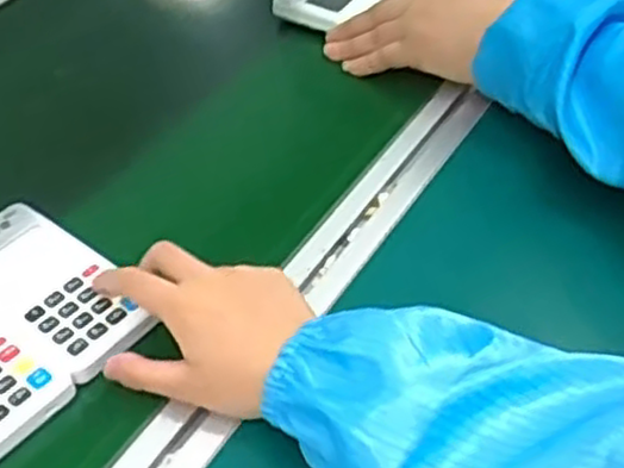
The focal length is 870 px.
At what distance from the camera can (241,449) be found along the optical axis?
44.4 cm

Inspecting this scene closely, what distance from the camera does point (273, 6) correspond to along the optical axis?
0.764 metres

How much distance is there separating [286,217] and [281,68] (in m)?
0.176

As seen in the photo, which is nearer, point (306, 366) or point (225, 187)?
point (306, 366)

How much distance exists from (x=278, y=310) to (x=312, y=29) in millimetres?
358

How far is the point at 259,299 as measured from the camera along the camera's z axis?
17.85 inches

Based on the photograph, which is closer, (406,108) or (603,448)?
(603,448)

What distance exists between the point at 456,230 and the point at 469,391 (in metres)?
0.277

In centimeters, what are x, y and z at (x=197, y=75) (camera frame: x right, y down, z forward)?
(-9.6, -13.3, 72.9)

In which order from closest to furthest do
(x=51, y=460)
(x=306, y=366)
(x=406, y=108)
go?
(x=306, y=366)
(x=51, y=460)
(x=406, y=108)

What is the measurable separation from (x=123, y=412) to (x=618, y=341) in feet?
1.081

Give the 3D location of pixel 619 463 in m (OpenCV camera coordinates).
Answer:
(0.128, 0.096, 0.359)

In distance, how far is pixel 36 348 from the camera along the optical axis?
0.479 metres

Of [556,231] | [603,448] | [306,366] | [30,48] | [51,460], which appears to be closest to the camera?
[603,448]

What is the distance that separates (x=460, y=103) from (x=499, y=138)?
0.049m

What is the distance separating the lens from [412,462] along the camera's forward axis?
378 mm

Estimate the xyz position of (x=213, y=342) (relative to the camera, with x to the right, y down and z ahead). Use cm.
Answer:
(-5.1, 5.6, 44.5)

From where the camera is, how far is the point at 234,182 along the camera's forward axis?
0.641m

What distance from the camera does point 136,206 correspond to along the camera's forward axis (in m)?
0.639

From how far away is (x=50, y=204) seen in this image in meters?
0.652

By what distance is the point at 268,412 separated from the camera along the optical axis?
0.430 metres

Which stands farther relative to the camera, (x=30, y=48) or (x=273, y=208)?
(x=30, y=48)

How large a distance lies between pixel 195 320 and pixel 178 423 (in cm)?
5.6
